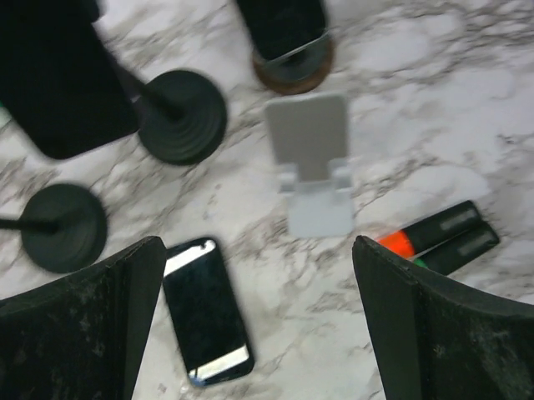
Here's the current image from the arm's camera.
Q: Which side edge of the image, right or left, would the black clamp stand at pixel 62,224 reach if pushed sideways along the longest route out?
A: right
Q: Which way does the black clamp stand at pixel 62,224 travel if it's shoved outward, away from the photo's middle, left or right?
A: left
